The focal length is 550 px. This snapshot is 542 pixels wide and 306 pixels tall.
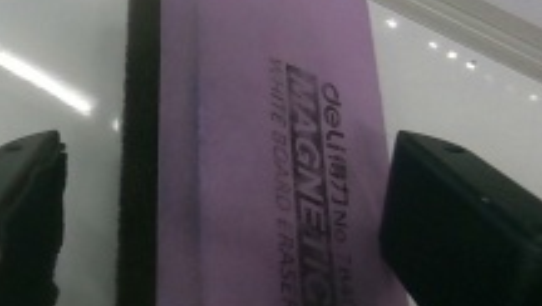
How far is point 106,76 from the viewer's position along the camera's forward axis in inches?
5.31

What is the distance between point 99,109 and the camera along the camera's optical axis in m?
0.132

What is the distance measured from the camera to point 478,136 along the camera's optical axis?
16.4 centimetres

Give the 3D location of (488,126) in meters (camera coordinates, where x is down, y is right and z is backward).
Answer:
(-0.007, 0.059, -0.166)

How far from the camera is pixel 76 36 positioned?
13.6cm

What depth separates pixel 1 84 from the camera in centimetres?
12.5

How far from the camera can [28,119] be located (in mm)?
125

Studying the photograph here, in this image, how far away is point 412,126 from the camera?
15.8 centimetres

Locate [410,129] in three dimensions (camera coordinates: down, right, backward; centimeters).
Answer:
(-0.7, 3.7, -15.8)

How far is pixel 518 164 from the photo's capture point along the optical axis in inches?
6.48

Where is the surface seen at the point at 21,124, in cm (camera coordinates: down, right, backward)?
(-0.7, -6.1, -12.4)

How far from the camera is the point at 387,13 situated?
6.62 inches
